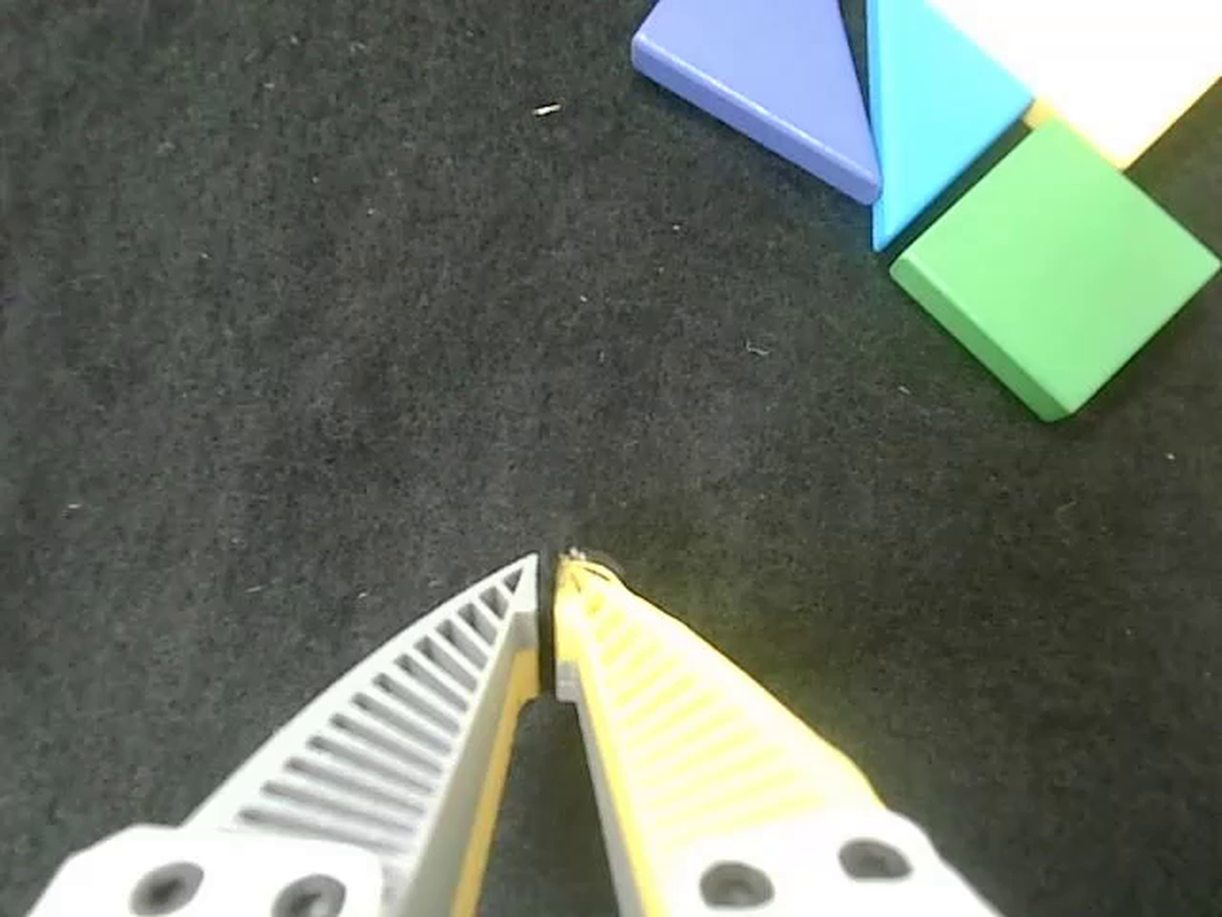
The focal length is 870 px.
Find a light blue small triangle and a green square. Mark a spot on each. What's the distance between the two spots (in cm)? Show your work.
Light blue small triangle: pixel (944, 100), depth ≈ 13.9 cm
Green square: pixel (1054, 268), depth ≈ 13.4 cm
Gap across the image ≈ 3.2 cm
Depth gap = 13.9 − 13.4 = 0.5 cm
Total distance = √(gap across the image² + depth gap²) = √(3.2² + 0.5²) = 3.2 cm
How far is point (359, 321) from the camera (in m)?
0.146
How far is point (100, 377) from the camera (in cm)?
15.1
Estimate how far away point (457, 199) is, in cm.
14.9
